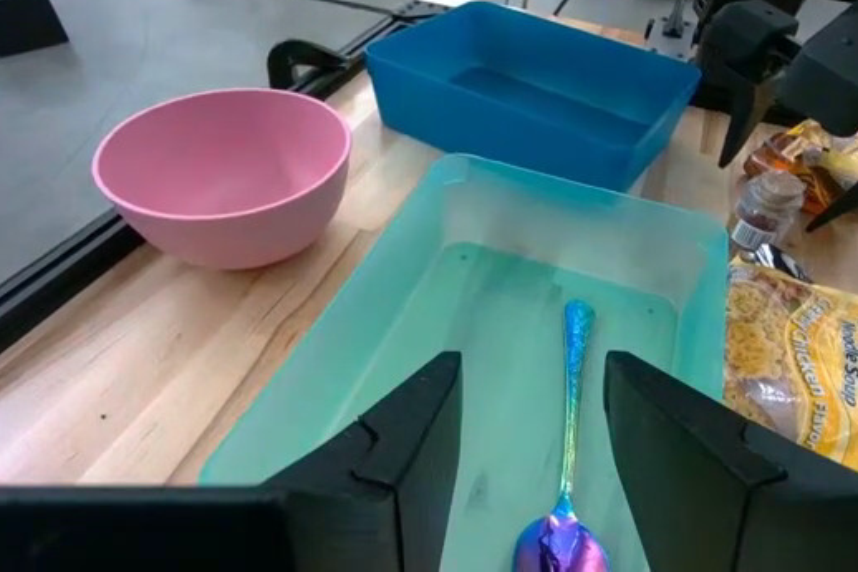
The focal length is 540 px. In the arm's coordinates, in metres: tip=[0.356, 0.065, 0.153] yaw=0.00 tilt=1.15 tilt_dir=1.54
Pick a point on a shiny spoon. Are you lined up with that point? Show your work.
Shiny spoon: at (570, 397)
Going straight down, the gripper lands: below the image
Error right in the image ~ 0.047 m
Error up in the image ~ 0.105 m
Image right, in the arm's axes = (cos(yaw), sin(yaw)) = (cos(0.00), sin(0.00)) = (1.000, 0.000)
Image up, in the arm's axes = (-sin(yaw), cos(yaw)) = (0.000, 1.000)
Move = error right * image right + error up * image up = 0.047 * (1.000, 0.000) + 0.105 * (0.000, 1.000) = (0.047, 0.105) m
New position = tip + move = (0.356, 0.065) + (0.047, 0.105) = (0.403, 0.170) m
Distance to move = sqrt(0.047**2 + 0.105**2) = 0.115 m
Lined up (within 0.02 m)? 0.115 >= 0.02, so no
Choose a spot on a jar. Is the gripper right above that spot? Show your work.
Jar: at (759, 211)
Going straight down, the gripper lands: below the image
Error right in the image ~ 0.193 m
Error up in the image ~ 0.244 m
Image right, in the arm's axes = (cos(yaw), sin(yaw)) = (cos(0.00), sin(0.00)) = (1.000, 0.000)
Image up, in the arm's axes = (-sin(yaw), cos(yaw)) = (0.000, 1.000)
Move = error right * image right + error up * image up = 0.193 * (1.000, 0.000) + 0.244 * (0.000, 1.000) = (0.193, 0.244) m
New position = tip + move = (0.356, 0.065) + (0.193, 0.244) = (0.549, 0.309) m
Distance to move = sqrt(0.193**2 + 0.244**2) = 0.311 m
Lined up (within 0.02 m)? 0.311 >= 0.02, so no
